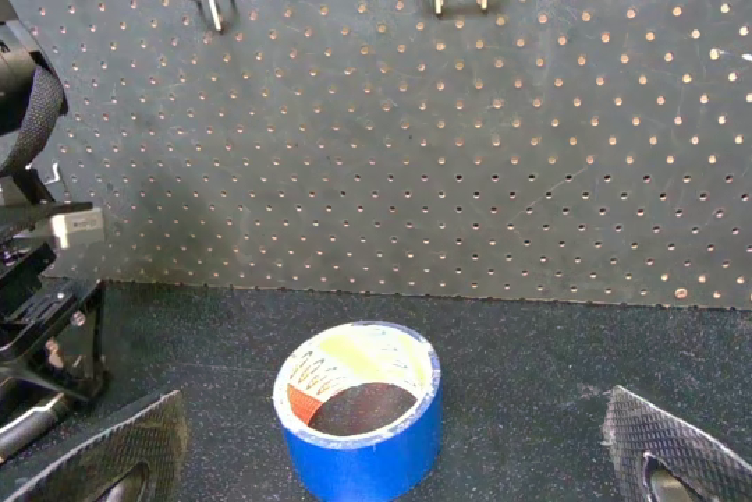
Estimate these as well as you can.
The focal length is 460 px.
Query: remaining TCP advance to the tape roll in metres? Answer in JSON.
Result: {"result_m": 0.153}
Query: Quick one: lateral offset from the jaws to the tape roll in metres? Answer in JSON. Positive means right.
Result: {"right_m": -0.027}
